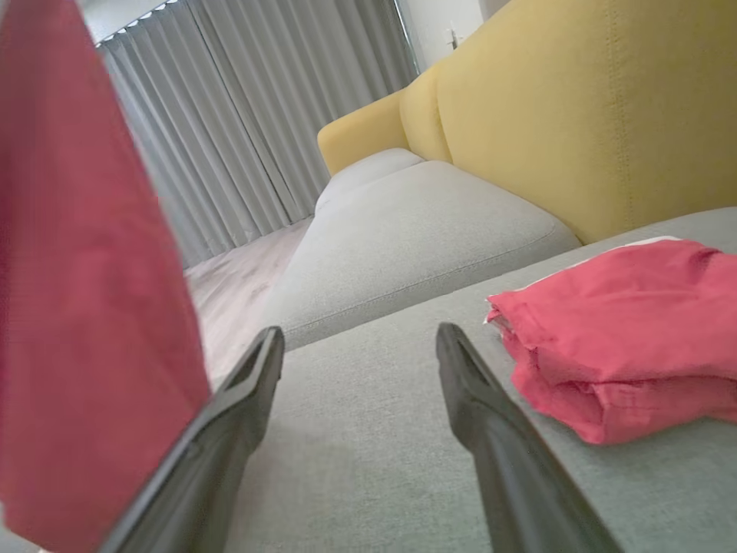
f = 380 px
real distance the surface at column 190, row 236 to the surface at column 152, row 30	1.74 meters
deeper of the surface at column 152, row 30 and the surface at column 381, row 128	the surface at column 152, row 30
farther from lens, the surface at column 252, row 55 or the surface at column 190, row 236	the surface at column 190, row 236
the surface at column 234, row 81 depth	3.32 meters
